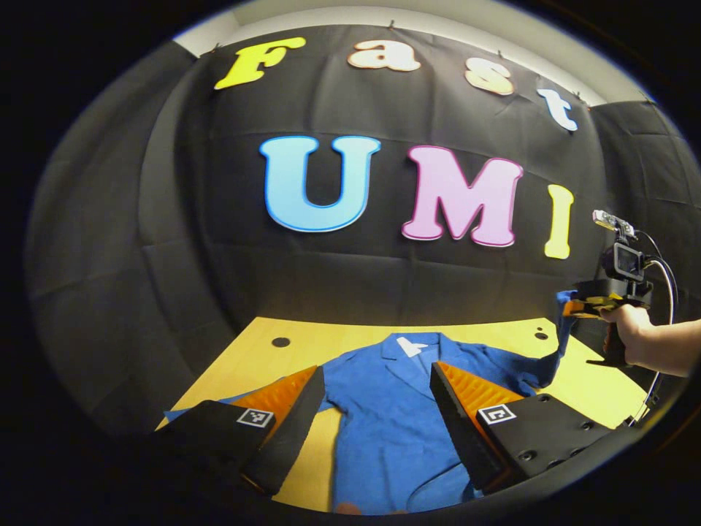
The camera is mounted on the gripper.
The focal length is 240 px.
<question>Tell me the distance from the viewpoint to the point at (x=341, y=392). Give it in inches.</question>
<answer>Maybe 16.2 in.</answer>
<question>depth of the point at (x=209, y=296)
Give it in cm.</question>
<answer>About 75.4 cm from the camera.</answer>
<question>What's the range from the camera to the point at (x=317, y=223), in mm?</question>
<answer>It's 630 mm away.</answer>
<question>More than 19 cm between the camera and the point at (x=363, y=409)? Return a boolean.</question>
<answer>True</answer>
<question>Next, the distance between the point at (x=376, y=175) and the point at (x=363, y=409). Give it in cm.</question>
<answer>roughly 63.1 cm</answer>
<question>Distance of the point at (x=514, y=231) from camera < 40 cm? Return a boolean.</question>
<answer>False</answer>
